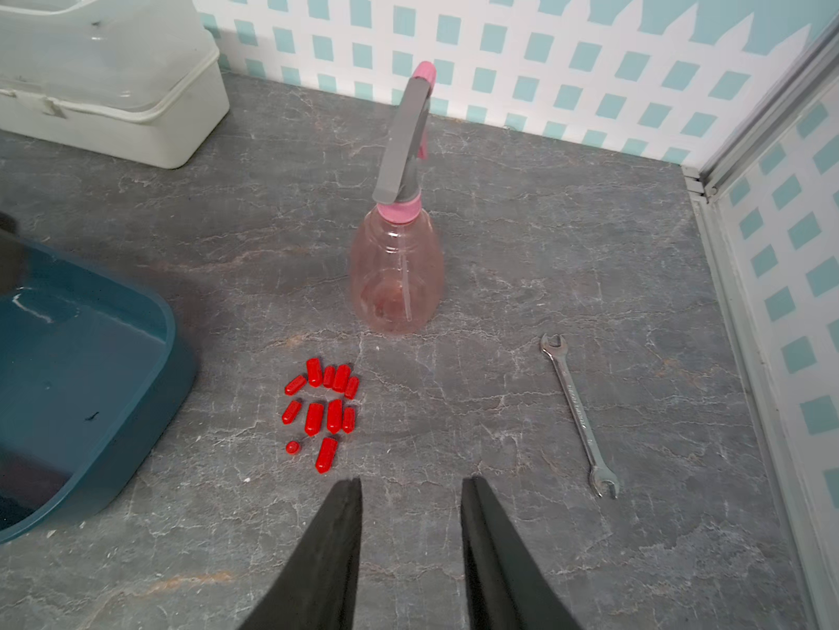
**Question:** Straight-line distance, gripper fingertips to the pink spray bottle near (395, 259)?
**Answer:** approximately 19.1 cm

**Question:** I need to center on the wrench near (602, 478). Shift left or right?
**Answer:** right

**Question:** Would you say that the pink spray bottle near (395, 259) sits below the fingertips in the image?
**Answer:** no

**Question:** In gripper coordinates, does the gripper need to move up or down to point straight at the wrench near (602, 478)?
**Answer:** down

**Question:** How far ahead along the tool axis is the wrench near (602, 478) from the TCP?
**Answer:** approximately 13.6 cm

